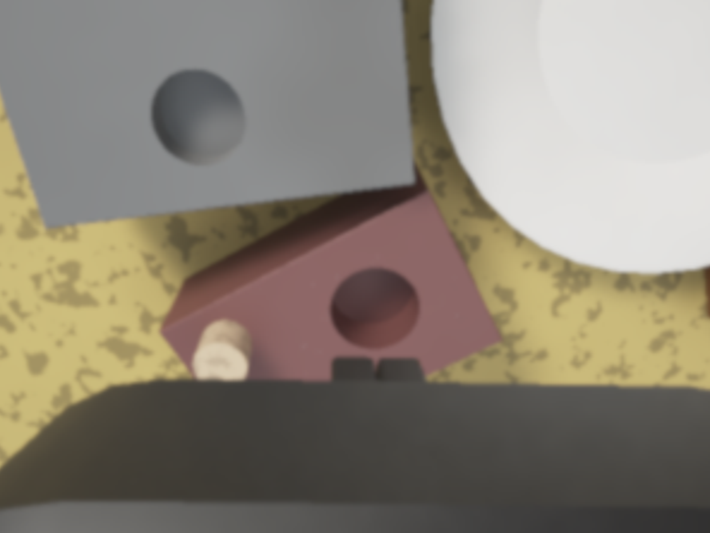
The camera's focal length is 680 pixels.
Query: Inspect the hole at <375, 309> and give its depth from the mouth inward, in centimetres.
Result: 2
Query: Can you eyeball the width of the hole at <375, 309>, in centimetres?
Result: 3
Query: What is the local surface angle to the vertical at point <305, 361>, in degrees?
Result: 90
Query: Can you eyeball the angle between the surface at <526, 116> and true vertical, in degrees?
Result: 67
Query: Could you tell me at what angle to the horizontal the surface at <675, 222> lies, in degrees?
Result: 19
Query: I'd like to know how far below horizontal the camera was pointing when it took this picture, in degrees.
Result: 68
